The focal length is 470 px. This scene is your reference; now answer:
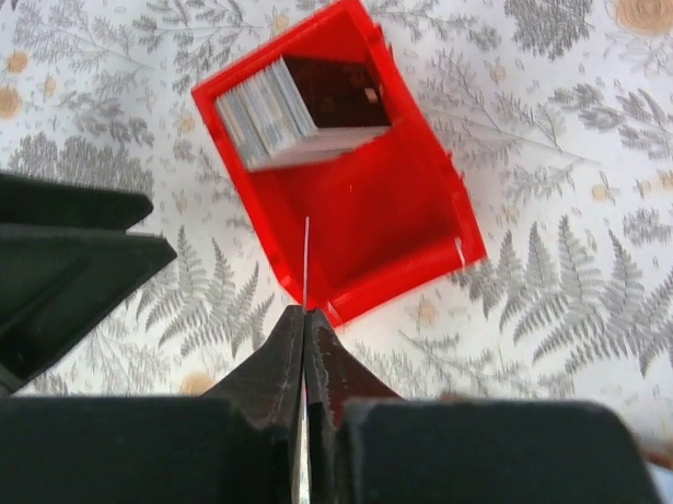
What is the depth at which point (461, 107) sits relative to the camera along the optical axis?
345 mm

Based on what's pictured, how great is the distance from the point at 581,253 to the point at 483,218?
68 millimetres

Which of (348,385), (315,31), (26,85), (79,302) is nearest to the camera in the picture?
(348,385)

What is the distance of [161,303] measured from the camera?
15.07 inches

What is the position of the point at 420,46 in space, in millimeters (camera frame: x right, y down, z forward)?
(61, -150, 351)

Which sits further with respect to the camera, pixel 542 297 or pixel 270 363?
pixel 542 297

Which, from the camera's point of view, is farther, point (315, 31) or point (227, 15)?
point (227, 15)

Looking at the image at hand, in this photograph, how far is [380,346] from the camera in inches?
13.75

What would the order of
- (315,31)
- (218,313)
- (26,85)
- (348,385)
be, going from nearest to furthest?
(348,385) < (315,31) < (218,313) < (26,85)

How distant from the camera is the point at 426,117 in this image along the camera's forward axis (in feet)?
1.145

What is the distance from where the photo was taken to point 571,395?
325 mm

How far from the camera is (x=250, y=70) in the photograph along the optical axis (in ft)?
0.964

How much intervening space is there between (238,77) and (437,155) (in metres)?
0.133

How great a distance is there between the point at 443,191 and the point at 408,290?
69 millimetres

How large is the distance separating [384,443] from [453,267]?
10.85 inches

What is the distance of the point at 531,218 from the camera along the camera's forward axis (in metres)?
0.334

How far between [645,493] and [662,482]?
0.328m

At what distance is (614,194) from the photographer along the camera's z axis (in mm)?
325

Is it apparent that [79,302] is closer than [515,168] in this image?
Yes

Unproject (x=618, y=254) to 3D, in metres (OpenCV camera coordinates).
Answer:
(0.187, 0.002, 0.323)

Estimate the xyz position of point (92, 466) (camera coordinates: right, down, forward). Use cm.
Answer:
(-1.6, 1.4, 2.9)

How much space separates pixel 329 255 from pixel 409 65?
0.152 metres

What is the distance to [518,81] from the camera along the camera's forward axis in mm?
338
